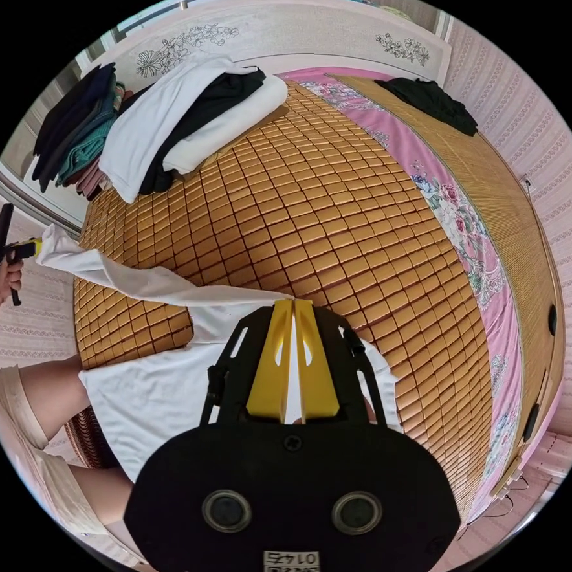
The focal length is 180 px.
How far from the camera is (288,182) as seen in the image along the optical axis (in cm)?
29.7

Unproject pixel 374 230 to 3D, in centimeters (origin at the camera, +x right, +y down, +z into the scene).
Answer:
(14.4, -9.5, 27.1)

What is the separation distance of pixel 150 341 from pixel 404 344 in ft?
1.327

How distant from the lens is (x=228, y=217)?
0.285m

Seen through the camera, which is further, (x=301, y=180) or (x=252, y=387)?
(x=301, y=180)

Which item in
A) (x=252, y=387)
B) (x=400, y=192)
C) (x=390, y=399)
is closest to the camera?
(x=252, y=387)

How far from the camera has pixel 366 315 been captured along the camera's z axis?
240 mm

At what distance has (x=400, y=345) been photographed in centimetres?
22.6

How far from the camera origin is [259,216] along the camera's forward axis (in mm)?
282

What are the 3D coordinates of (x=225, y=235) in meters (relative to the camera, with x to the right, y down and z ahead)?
(-0.097, -0.082, 0.277)

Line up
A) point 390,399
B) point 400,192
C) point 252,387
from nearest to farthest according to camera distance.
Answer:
point 252,387, point 390,399, point 400,192

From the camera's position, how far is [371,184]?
0.964 ft

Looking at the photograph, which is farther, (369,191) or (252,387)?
(369,191)

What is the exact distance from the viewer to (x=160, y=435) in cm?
20.4

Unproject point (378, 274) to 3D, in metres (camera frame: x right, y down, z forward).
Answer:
(0.140, -0.019, 0.252)

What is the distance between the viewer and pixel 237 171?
0.309m

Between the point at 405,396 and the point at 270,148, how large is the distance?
1.696 ft

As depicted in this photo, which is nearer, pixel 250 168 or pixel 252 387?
pixel 252 387

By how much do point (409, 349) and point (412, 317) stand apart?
50 mm

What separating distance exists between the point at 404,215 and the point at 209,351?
39.6 cm

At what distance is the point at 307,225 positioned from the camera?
275mm

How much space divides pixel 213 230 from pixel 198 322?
150mm

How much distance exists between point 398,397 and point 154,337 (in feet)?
1.306
